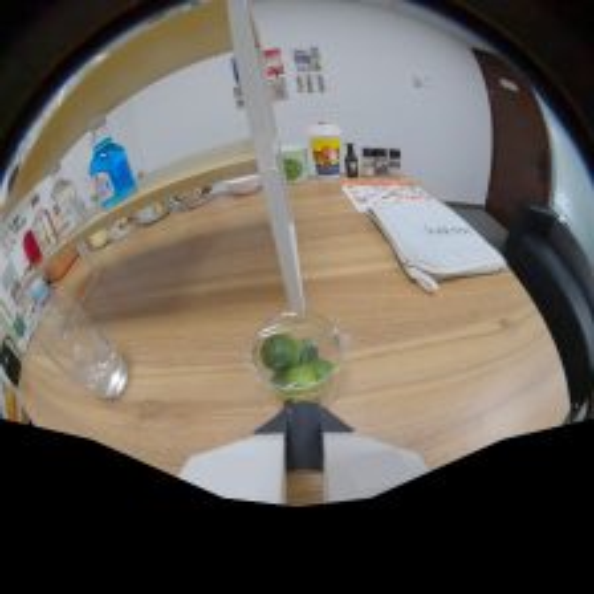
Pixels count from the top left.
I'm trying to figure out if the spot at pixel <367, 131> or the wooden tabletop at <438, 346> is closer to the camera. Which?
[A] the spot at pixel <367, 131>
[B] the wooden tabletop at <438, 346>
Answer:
[B]
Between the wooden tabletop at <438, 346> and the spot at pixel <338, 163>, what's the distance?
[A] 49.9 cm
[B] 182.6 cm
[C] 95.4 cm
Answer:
[A]
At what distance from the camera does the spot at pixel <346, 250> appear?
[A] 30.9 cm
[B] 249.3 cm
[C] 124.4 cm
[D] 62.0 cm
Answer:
[A]
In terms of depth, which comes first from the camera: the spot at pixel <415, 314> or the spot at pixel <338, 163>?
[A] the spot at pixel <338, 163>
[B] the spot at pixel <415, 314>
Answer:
[B]
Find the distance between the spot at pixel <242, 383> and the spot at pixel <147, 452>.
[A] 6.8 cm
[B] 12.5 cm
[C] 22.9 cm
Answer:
[B]
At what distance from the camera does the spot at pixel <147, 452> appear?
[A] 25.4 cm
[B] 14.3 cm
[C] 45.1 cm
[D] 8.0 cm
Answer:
[B]
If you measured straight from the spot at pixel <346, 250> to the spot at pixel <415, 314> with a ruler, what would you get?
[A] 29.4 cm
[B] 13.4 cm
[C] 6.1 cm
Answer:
[B]
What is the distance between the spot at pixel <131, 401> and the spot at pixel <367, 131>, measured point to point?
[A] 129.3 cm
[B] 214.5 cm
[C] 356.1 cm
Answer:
[B]
